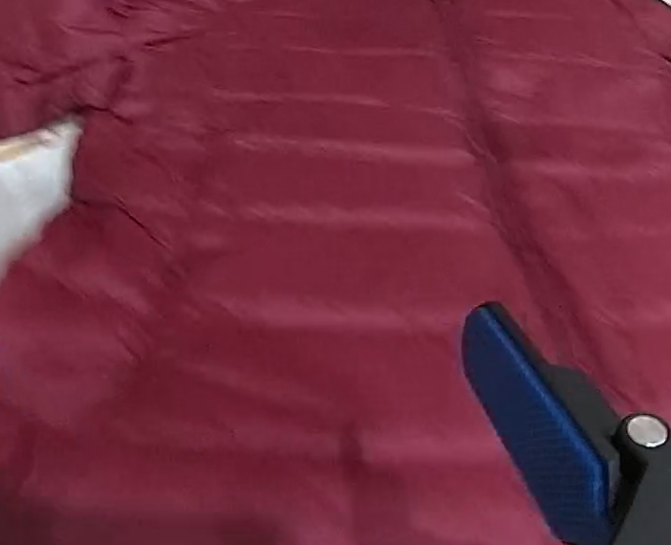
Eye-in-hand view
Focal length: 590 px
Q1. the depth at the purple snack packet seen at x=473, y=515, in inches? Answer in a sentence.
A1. I can't find the purple snack packet in this picture.

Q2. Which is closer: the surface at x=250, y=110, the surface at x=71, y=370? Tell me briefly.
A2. Looks like the surface at x=71, y=370.

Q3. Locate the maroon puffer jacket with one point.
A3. x=365, y=264

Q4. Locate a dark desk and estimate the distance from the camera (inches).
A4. I don't see any dark desk in this image.

